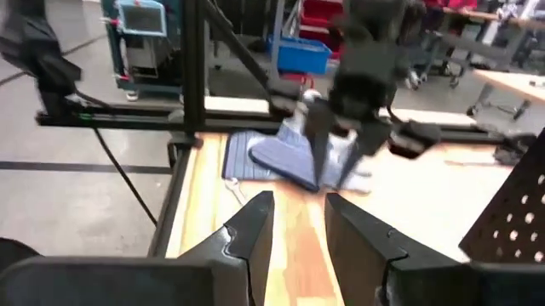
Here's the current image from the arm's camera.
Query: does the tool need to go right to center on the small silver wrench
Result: No.
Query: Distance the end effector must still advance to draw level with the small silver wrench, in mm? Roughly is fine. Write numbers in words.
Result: Two hundred eighty-six millimetres.
